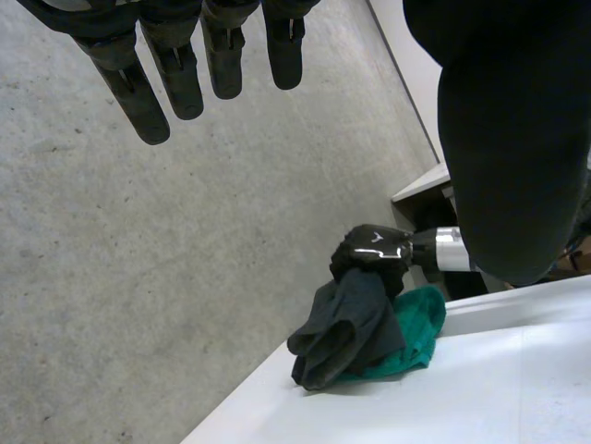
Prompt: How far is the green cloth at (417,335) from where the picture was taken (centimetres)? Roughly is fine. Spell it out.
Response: Fifty-three centimetres.

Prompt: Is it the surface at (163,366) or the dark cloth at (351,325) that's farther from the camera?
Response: The surface at (163,366).

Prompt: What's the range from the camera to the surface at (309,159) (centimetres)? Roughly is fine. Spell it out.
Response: One hundred twenty-seven centimetres.

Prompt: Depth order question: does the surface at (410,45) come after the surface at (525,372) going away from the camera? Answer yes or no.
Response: Yes.

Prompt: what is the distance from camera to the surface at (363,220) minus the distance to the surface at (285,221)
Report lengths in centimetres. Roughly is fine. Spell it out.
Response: Thirty-seven centimetres.

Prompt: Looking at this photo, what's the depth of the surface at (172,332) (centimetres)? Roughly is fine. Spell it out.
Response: Sixty-nine centimetres.

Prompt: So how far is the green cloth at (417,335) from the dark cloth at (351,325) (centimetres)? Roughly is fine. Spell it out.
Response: Eleven centimetres.

